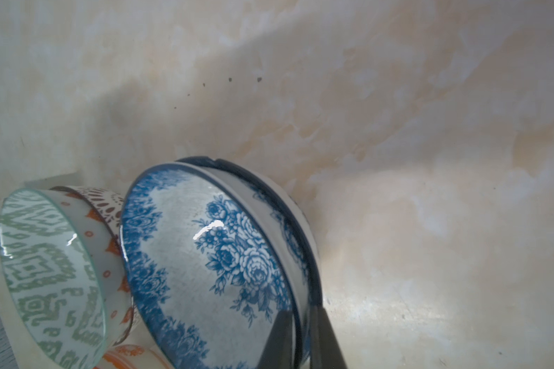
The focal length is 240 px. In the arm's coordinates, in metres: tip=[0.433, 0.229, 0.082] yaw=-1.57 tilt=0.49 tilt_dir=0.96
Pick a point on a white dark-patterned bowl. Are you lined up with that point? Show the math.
White dark-patterned bowl: pixel (212, 289)
Spot straight below the gripper: (338, 237)
Offset right in the image: about -0.065 m
Offset up in the image: about -0.023 m
Image right, in the arm's axes = (cos(yaw), sin(yaw)) = (cos(-1.57), sin(-1.57)) = (0.001, -1.000)
Image up, in the arm's axes = (-sin(yaw), cos(yaw)) = (1.000, 0.001)
Move = offset right * image right + offset up * image up = -0.065 * (0.001, -1.000) + (-0.023) * (1.000, 0.001) = (-0.023, 0.065) m
Goal = tip + move = (0.433, 0.229) + (-0.023, 0.065) = (0.410, 0.294) m
Length of the move = sqrt((-0.023)^2 + 0.065^2) = 0.069 m
Lined up (within 0.02 m)? 0.069 >= 0.02, so no
